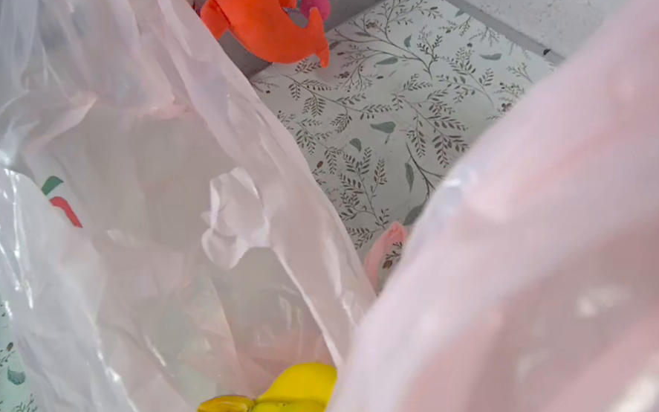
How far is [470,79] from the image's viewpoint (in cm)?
59.8

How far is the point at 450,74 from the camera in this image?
2.009 ft

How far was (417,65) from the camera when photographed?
2.098 ft

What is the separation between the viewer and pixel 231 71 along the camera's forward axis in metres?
0.207

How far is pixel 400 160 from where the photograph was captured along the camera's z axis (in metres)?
0.549

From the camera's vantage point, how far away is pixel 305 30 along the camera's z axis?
1.968 ft

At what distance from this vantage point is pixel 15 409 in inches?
19.35
